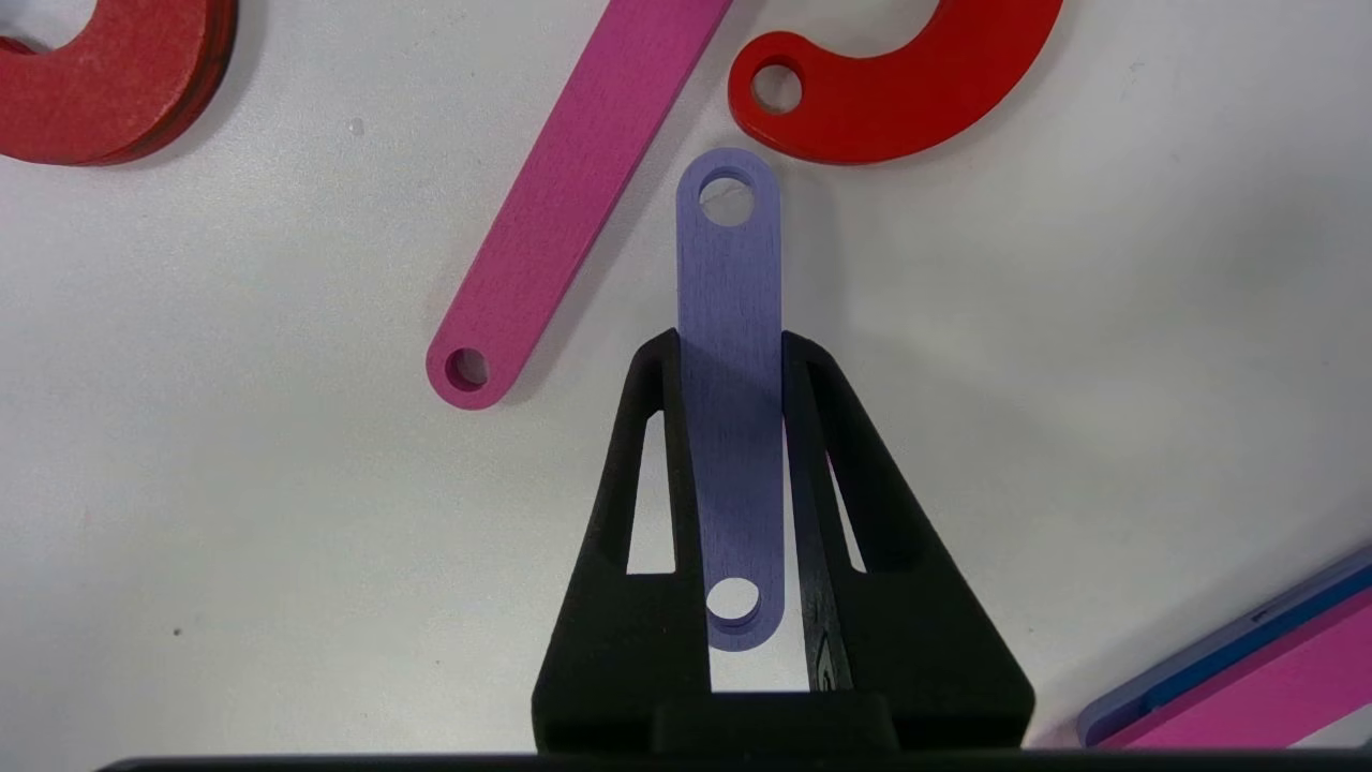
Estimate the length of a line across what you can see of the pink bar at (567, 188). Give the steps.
Actual span ≈ 1.9 cm
Endpoints: (524, 164), (610, 213)
Span in the image = √((610 − 524)² + (213 − 164)²) = 99 px
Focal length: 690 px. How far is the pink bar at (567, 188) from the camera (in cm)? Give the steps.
Distance from the camera = focal length × actual span ÷ span in the image = 690 × 1.9 ÷ 99 = 13.2 cm
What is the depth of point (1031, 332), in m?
0.138
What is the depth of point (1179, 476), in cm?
14.2
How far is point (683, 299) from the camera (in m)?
0.120
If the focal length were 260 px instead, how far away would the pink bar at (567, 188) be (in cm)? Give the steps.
Distance from the camera = focal length × actual span ÷ span in the image = 260 × 1.9 ÷ 99 = 5.0 cm
